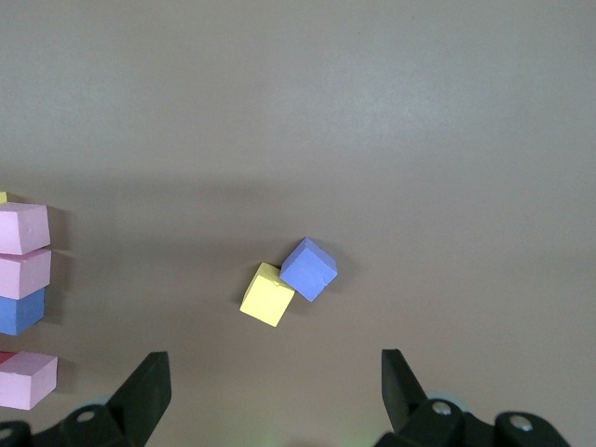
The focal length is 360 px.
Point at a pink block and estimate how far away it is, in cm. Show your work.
Location: (23, 223)
Edge pixels: (25, 204), (25, 253)
Apparent size = 253 − 204 = 49 px
Physical size ≈ 7.2 cm
Distance = focal length × physical size ÷ apparent size = 360 × 7.2 ÷ 49 = 52.9 cm
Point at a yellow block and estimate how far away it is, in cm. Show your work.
Location: (267, 297)
Edge pixels: (257, 318), (278, 275)
Apparent size = √((278 − 257)² + (318 − 275)²) = 48 px
Physical size ≈ 6.8 cm
Distance = focal length × physical size ÷ apparent size = 360 × 6.8 ÷ 48 = 51.0 cm
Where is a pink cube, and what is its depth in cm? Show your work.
Location: (28, 374)
Edge pixels: (28, 352), (28, 409)
Apparent size = 409 − 352 = 57 px
Physical size ≈ 8.9 cm
Distance = focal length × physical size ÷ apparent size = 360 × 8.9 ÷ 57 = 56.2 cm
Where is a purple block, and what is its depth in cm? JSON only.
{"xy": [309, 269], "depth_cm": 50.2}
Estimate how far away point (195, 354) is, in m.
0.604
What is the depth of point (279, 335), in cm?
59.2
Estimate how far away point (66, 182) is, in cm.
54.2
